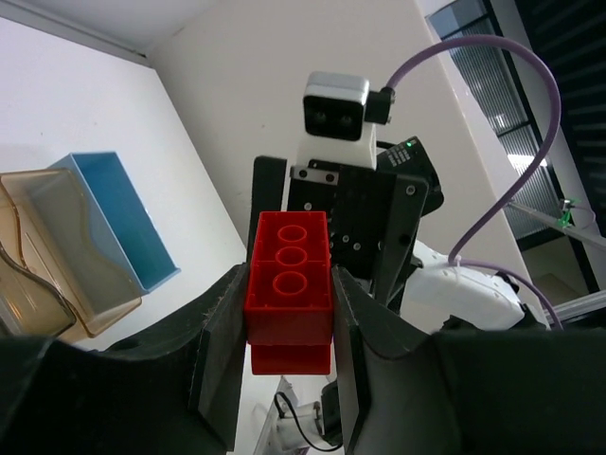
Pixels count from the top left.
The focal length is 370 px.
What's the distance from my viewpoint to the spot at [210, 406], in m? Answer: 0.086
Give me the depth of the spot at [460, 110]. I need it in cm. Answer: 76.8
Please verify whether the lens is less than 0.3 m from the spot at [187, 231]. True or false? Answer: False.
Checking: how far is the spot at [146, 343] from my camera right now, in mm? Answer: 73
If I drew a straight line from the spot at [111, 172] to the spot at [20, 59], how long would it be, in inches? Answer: 7.5
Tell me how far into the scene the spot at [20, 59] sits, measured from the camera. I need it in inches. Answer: 18.3
